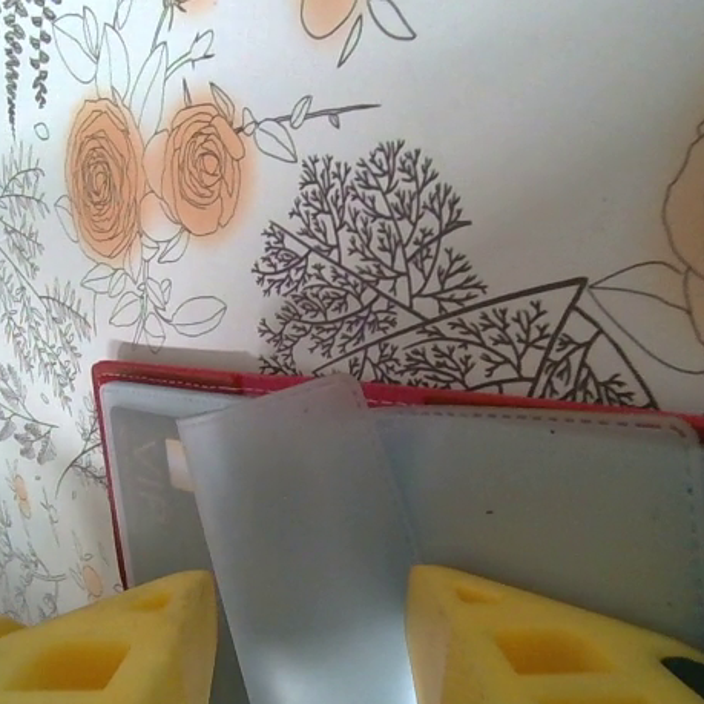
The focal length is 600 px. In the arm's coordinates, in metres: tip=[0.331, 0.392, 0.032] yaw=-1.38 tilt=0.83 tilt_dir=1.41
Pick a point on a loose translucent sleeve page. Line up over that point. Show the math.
Loose translucent sleeve page: at (302, 522)
Spot straight below the gripper: (327, 588)
Error right in the picture ~ -0.003 m
Error up in the picture ~ 0.011 m
Picture right, in the arm's axes = (cos(yaw), sin(yaw)) = (cos(-1.38), sin(-1.38)) = (0.190, -0.982)
Picture up, in the arm's axes = (-sin(yaw), cos(yaw)) = (0.982, 0.190)
Move = error right * picture right + error up * picture up = -0.003 * (0.190, -0.982) + 0.011 * (0.982, 0.190) = (0.010, 0.005) m
New position = tip + move = (0.331, 0.392) + (0.010, 0.005) = (0.341, 0.397) m
Length of the move = sqrt(0.010**2 + 0.005**2) = 0.011 m
Lined up before moving (within 0.02 m)? 0.011 < 0.02, so yes
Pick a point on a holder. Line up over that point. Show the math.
Holder: at (578, 402)
Spot straight below the gripper: (327, 588)
Error right in the picture ~ 0.032 m
Error up in the picture ~ 0.034 m
Picture right, in the arm's axes = (cos(yaw), sin(yaw)) = (cos(-1.38), sin(-1.38)) = (0.190, -0.982)
Picture up, in the arm's axes = (-sin(yaw), cos(yaw)) = (0.982, 0.190)
Move = error right * picture right + error up * picture up = 0.032 * (0.190, -0.982) + 0.034 * (0.982, 0.190) = (0.039, -0.025) m
New position = tip + move = (0.331, 0.392) + (0.039, -0.025) = (0.370, 0.367) m
Length of the move = sqrt(0.039**2 + (-0.025)**2) = 0.046 m
Lined up before moving (within 0.02 m)? 0.046 >= 0.02, so no
